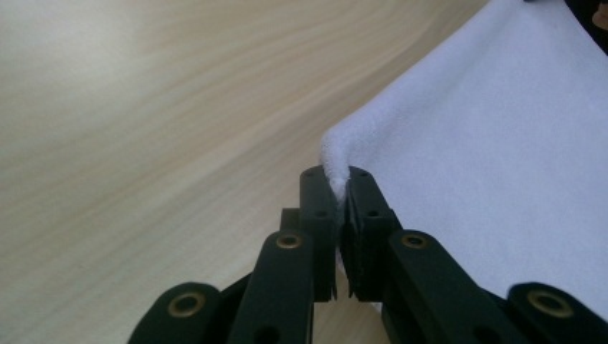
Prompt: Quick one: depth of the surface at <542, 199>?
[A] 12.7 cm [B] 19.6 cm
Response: [B]

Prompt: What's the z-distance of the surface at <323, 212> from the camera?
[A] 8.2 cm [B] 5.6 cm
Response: [A]

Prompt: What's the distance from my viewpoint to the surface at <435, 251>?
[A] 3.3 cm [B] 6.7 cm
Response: [B]

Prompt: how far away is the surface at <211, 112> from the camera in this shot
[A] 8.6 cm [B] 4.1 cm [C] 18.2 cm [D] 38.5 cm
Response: [C]

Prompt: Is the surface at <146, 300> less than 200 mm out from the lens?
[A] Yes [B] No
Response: [A]

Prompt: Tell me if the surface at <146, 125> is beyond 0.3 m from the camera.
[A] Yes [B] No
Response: [B]

